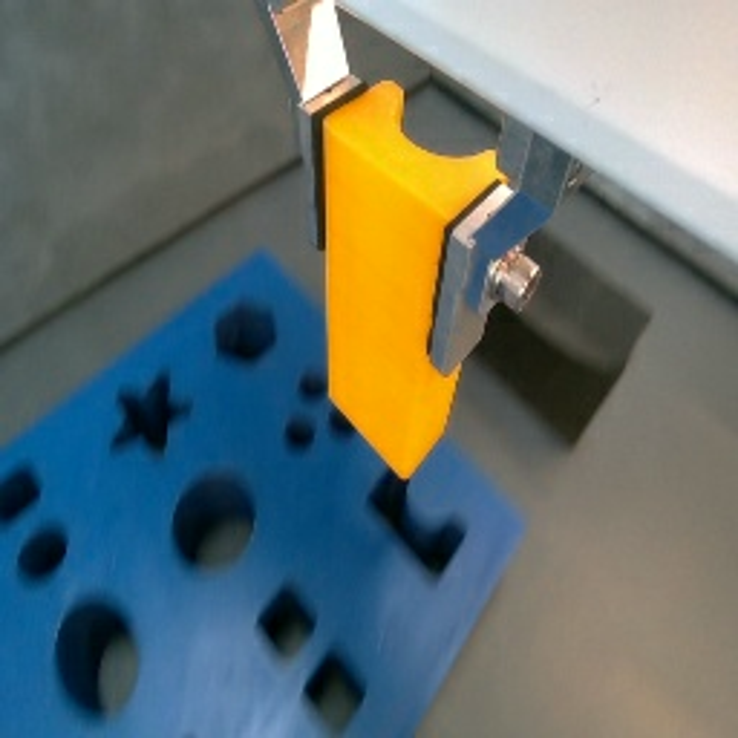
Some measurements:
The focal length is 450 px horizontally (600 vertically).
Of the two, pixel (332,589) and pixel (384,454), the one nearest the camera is pixel (384,454).
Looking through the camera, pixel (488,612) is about 274 mm away.
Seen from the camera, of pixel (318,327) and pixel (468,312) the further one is pixel (318,327).
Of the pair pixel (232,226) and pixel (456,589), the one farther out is pixel (232,226).
